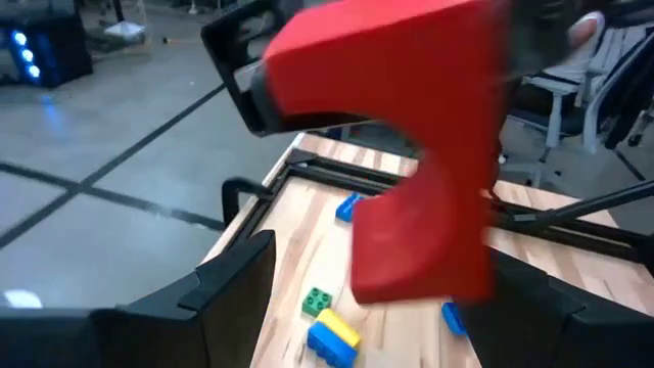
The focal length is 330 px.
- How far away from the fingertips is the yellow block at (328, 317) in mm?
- The yellow block at (328, 317) is 359 mm away.
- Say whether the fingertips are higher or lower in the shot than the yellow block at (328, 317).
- The fingertips are higher in the shot.
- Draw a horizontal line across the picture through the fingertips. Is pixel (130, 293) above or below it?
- In the picture, pixel (130, 293) is below the fingertips.
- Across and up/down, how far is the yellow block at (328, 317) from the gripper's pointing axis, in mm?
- Move the gripper 13 mm to the left and 254 mm down.
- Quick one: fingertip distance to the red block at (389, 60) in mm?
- Approximately 71 mm.
